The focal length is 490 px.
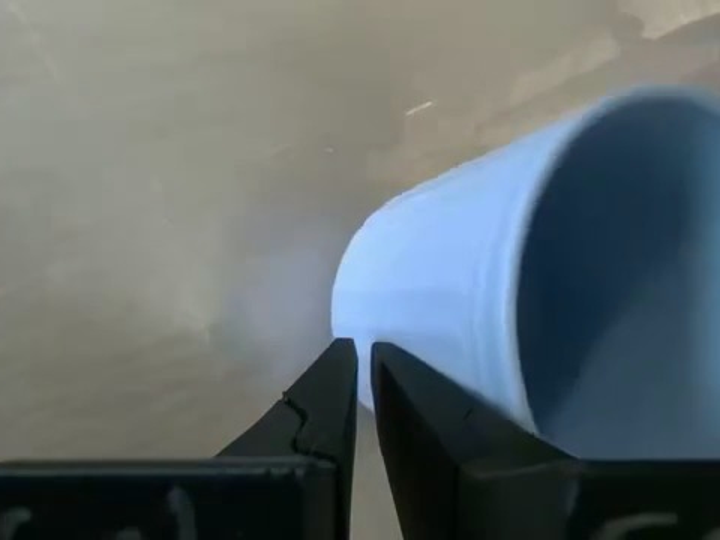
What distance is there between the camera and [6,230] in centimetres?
12.8

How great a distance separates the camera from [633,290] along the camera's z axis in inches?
5.74

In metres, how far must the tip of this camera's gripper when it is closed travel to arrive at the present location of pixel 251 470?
0.076

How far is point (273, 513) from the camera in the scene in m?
0.035

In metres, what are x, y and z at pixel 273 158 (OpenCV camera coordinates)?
(-0.031, -0.040, 0.172)

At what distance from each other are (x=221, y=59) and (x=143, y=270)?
80mm

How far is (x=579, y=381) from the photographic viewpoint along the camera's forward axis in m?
0.148

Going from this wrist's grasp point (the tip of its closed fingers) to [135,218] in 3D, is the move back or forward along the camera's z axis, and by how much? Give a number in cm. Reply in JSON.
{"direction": "forward", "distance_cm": 3.7}

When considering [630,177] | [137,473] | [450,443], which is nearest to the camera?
[137,473]

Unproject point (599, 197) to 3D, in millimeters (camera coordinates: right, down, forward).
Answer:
(67, -20, 142)

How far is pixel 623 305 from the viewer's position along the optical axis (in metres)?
0.147

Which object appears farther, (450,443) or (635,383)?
(635,383)

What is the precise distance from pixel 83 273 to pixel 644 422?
16.1 cm

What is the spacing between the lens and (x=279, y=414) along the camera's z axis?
0.226 feet

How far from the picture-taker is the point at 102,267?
0.140 metres

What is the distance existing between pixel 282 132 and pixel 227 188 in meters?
0.030

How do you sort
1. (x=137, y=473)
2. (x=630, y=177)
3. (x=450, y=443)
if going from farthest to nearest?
(x=630, y=177)
(x=450, y=443)
(x=137, y=473)

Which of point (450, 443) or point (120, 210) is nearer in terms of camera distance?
point (450, 443)

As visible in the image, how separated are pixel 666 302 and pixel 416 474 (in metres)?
0.103

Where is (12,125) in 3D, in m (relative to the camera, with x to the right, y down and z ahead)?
(-0.101, -0.042, 0.133)

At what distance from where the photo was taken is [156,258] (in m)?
0.148

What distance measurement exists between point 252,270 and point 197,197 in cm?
3.0

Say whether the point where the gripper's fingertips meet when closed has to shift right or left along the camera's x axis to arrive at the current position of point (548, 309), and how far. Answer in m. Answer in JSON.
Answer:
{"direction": "right", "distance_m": 0.058}

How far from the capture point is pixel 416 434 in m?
0.072

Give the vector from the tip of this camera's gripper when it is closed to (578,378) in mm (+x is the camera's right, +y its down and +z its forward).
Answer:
(63, 12, 39)

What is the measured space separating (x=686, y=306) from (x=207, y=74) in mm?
163

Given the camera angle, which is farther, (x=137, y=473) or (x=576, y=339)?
(x=576, y=339)
